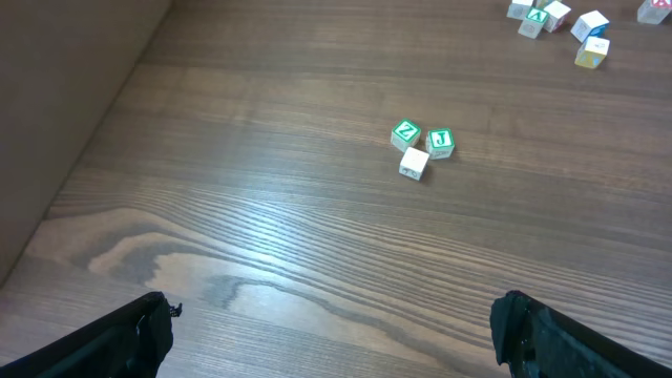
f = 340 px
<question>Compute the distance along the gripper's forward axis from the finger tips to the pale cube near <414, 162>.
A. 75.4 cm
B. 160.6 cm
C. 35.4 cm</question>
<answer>C. 35.4 cm</answer>
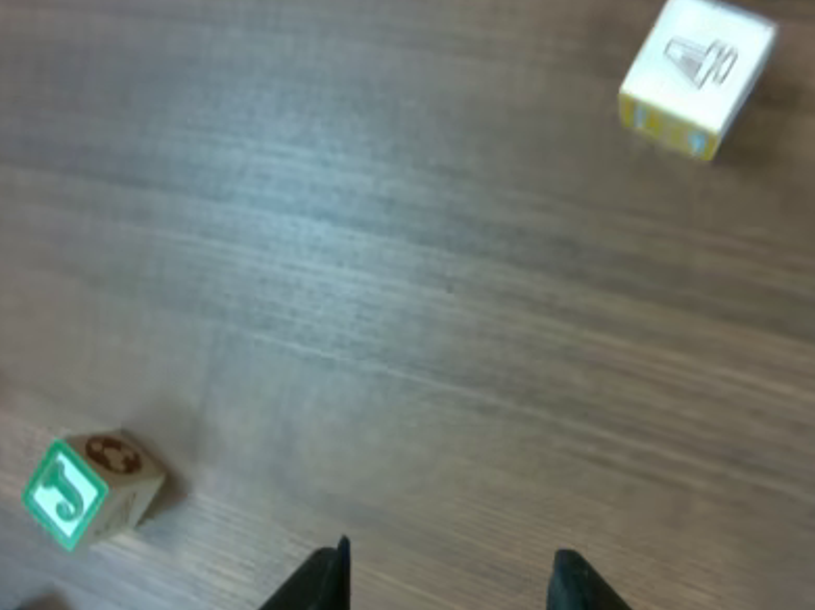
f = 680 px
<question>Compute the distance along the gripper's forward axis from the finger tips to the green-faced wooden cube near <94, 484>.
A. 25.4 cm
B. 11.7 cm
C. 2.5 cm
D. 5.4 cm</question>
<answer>B. 11.7 cm</answer>
